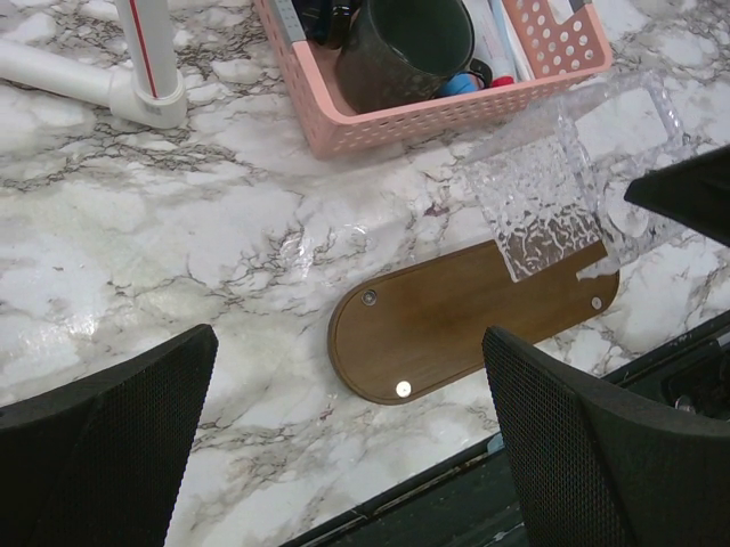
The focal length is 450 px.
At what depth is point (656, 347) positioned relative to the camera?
485mm

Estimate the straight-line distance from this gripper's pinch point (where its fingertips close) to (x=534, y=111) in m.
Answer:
0.171

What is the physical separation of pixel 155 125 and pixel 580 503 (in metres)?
0.352

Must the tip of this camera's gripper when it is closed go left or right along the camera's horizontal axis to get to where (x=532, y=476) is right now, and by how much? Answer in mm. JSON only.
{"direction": "right", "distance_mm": 46}

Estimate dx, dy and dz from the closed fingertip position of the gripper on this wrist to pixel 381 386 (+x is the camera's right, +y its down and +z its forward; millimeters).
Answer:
(16, 64, 194)

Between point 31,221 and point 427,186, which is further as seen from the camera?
point 427,186

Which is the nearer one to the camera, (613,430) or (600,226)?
(613,430)

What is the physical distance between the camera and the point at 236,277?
0.345 metres

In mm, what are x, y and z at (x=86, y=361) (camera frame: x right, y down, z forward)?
(-193, 57, 302)

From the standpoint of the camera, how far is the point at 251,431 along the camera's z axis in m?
0.332

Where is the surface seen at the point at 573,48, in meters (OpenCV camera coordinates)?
(0.198, -0.224, 0.429)

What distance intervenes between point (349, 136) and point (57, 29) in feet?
0.756

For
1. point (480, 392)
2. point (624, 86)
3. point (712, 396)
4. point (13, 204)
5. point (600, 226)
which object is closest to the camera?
point (600, 226)

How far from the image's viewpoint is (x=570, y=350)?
0.444m

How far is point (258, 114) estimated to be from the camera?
37.1 centimetres

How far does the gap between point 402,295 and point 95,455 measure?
0.286 m

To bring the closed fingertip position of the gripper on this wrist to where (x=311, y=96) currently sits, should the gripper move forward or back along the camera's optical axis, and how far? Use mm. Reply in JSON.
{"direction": "forward", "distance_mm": 152}

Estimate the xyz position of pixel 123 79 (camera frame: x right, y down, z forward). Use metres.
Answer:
(-0.168, -0.137, 0.304)

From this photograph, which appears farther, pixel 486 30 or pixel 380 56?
pixel 486 30

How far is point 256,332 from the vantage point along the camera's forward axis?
34.4 centimetres

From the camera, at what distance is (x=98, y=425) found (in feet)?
0.283

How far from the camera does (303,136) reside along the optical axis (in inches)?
15.04

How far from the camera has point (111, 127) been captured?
0.331m

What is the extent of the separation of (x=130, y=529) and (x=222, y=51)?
14.65 inches

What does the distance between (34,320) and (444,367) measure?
296 millimetres

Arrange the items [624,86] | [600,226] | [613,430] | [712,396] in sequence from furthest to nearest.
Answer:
[712,396] > [624,86] > [600,226] > [613,430]

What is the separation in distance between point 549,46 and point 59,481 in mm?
521
